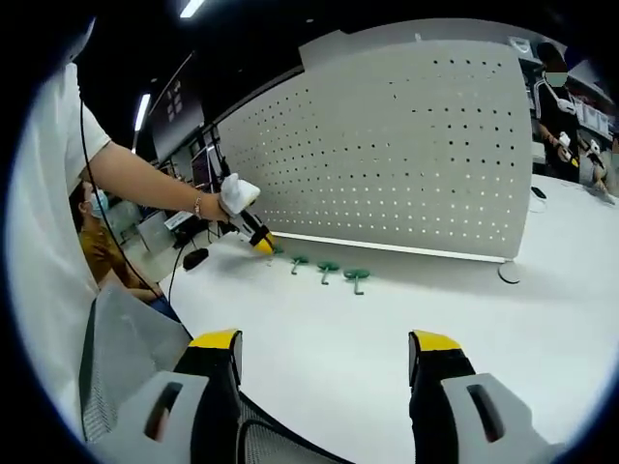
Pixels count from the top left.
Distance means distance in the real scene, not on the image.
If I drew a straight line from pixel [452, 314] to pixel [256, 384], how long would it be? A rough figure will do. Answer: 11 in
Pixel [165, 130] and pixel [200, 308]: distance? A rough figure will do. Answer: 36 in
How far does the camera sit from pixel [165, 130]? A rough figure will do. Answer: 27 in
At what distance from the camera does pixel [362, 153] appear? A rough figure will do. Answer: 13 in
